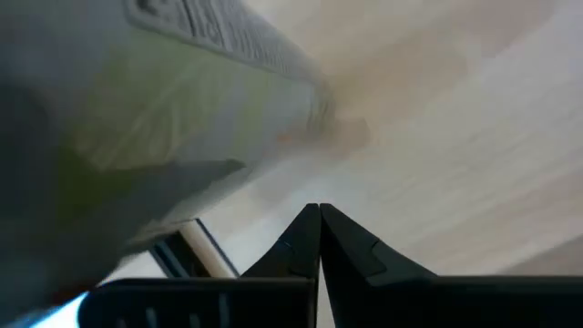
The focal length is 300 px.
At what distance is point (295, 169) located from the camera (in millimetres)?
165

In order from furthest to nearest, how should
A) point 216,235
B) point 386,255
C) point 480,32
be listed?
point 216,235
point 480,32
point 386,255

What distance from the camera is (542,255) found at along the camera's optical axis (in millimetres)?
142

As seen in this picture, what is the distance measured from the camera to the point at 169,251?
0.662 feet

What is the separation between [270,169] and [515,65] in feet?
0.417

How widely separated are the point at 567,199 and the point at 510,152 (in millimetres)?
33

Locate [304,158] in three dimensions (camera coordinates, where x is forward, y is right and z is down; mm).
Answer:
(162, 6, -4)

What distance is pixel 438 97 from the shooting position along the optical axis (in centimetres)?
14.0

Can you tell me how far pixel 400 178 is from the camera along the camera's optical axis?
0.152m

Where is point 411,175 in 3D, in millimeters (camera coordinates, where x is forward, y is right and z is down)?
(150, 60, 4)

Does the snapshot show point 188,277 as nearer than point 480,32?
No

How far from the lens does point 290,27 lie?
0.151m

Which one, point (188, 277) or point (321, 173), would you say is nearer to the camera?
point (321, 173)

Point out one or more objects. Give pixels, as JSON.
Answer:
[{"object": "pale green can", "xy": [137, 100]}]

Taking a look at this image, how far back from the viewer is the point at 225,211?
0.181m

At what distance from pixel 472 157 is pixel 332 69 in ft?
0.265

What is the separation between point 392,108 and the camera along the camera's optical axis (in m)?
0.146

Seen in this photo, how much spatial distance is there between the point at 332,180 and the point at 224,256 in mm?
86
